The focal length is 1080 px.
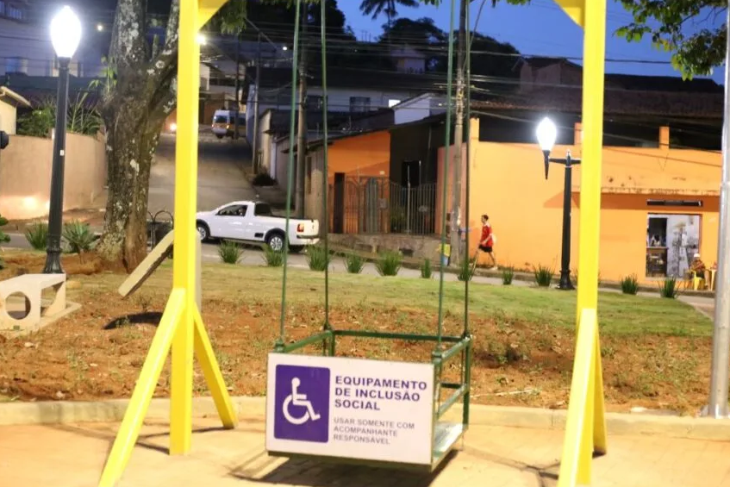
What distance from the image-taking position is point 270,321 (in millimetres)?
11590

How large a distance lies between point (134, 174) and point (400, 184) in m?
28.1

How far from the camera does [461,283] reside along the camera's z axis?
18.7 m

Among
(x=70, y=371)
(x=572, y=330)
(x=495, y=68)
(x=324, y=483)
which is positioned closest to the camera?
(x=324, y=483)

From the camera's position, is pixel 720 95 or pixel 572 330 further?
pixel 720 95

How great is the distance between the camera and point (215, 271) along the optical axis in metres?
17.0

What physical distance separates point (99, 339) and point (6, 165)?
2929 centimetres

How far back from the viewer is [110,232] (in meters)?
15.8

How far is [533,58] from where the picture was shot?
54.9 meters

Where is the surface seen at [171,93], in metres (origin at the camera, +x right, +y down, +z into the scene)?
(-2.79, -2.16, 15.53)

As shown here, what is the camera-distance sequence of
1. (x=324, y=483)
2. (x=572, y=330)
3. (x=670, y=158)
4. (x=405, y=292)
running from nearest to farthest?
(x=324, y=483) → (x=572, y=330) → (x=405, y=292) → (x=670, y=158)

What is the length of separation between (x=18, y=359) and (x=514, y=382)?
429 centimetres

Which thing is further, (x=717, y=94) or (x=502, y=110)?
(x=717, y=94)

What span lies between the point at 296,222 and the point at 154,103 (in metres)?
17.3

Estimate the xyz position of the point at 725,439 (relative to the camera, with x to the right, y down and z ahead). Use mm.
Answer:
(2565, 1393, 7747)

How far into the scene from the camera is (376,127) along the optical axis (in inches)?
2068

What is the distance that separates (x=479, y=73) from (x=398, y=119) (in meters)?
17.2

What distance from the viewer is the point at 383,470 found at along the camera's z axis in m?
6.62

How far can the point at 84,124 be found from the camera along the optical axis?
45.9 m

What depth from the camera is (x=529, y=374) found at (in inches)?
386

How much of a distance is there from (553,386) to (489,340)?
73.2 inches

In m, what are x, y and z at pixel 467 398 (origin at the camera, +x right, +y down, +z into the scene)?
(0.66, 0.99, 6.94)

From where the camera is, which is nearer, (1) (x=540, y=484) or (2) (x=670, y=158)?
(1) (x=540, y=484)
